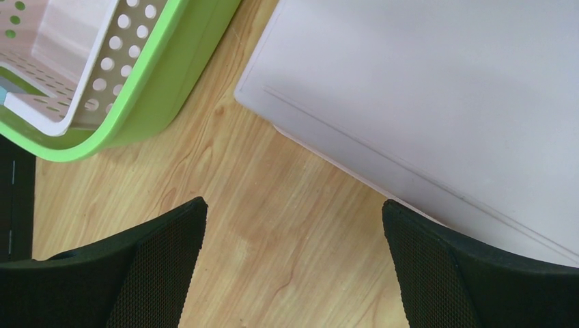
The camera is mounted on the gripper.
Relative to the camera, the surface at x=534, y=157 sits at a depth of 11.2cm.
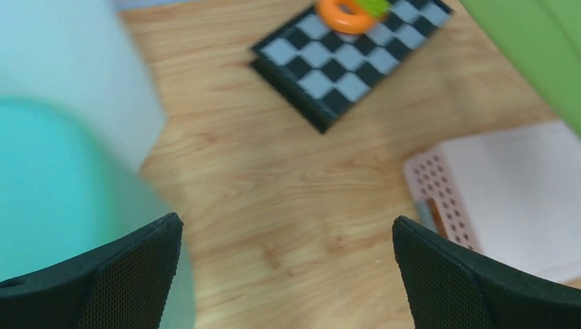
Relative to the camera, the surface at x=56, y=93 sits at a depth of 28.4cm.
